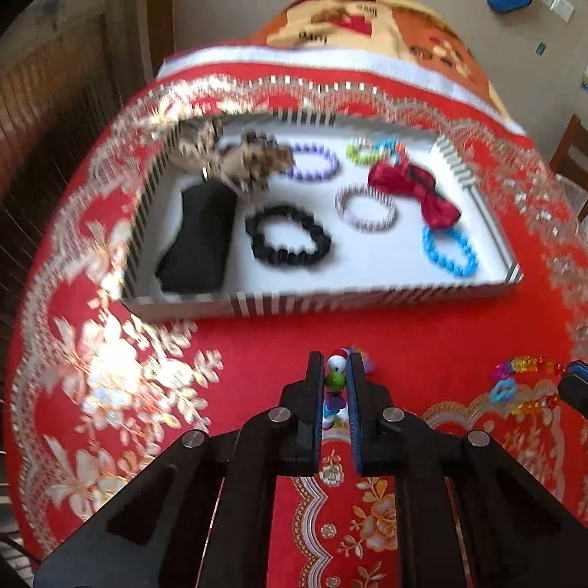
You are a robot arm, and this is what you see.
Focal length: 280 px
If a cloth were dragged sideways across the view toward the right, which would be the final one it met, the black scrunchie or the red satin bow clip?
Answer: The red satin bow clip
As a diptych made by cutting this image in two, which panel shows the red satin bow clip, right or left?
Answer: Right
